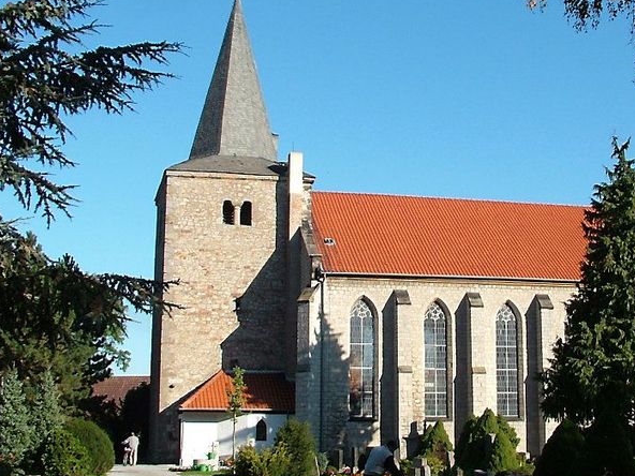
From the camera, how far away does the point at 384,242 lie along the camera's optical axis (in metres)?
40.4

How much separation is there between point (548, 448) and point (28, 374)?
950 centimetres

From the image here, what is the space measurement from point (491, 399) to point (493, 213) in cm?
980

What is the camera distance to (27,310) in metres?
11.0

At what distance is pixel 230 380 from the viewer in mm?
38806

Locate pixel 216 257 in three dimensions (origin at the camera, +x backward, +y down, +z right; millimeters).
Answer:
(-41210, 870, -4349)

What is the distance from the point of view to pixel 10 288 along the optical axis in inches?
432

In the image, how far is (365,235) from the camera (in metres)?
40.8

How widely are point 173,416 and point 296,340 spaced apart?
603cm

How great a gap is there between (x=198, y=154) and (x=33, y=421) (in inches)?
558

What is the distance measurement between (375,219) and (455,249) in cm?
391

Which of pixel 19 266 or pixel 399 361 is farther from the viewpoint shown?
pixel 399 361

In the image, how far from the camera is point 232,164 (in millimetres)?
41864

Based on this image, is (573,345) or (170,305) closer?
(170,305)

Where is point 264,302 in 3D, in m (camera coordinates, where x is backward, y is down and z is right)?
(-41.06, 2.82, -2.28)

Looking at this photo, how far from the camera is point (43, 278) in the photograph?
426 inches

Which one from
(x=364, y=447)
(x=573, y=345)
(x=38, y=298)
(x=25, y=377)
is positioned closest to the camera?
(x=38, y=298)

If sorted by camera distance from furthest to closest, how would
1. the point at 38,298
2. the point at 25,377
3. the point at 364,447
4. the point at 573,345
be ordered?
the point at 364,447 → the point at 573,345 → the point at 25,377 → the point at 38,298

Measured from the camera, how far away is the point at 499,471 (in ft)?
78.6

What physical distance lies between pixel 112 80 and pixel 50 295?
2.82 m

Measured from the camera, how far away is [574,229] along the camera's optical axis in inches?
1722

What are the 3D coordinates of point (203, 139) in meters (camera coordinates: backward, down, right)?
(-43.28, -4.40, -5.11)
